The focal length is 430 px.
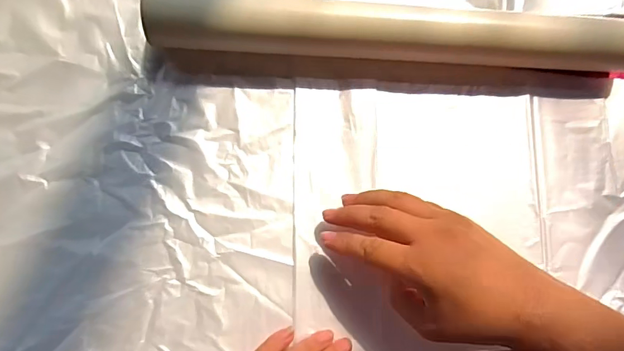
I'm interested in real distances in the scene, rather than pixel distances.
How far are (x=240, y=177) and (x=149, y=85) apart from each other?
0.094 meters

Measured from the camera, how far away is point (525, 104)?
1.078ft

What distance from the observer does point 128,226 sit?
31.8 cm

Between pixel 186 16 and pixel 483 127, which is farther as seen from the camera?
pixel 483 127

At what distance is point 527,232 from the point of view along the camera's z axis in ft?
1.034

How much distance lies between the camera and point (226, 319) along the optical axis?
30.7cm

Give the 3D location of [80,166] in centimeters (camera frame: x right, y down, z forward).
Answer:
(-16.2, -0.6, 32.3)

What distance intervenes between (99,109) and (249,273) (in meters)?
0.160

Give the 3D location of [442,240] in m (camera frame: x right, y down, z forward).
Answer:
(0.077, 0.038, 0.246)

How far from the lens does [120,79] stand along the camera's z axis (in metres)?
0.331

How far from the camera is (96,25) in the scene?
1.092 ft

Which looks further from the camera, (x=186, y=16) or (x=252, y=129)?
(x=252, y=129)

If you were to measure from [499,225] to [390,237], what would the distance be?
0.361 ft

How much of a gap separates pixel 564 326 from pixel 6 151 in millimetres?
378

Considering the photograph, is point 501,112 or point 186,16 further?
point 501,112

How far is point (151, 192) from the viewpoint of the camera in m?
0.320

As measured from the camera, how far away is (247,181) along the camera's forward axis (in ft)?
1.058

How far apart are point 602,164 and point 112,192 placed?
36.9 centimetres

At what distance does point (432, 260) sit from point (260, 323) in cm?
13.7

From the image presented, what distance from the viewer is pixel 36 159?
1.060 ft

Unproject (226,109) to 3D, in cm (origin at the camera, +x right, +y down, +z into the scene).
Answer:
(-6.1, -4.8, 33.0)
